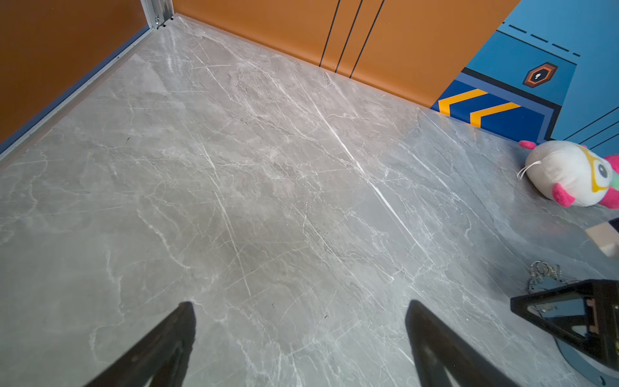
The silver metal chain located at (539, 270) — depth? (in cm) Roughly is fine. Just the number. 33
